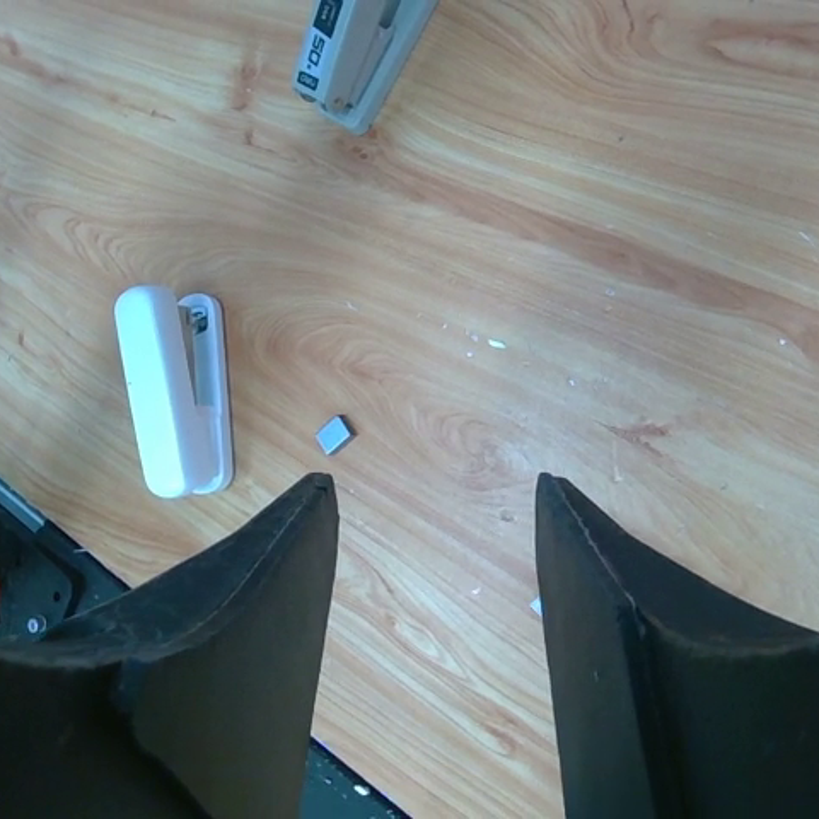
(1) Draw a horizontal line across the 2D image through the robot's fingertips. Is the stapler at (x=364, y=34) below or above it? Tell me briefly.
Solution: The stapler at (x=364, y=34) appears above the robot's fingertips in the 2D image.
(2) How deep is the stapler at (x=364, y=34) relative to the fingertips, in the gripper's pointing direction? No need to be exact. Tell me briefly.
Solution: To be level with the stapler at (x=364, y=34), the gripper must still advance 0.26 m.
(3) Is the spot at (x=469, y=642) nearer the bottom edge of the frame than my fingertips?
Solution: Yes.
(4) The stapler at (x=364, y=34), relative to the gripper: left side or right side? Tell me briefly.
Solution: The stapler at (x=364, y=34) lies to the gripper's left.
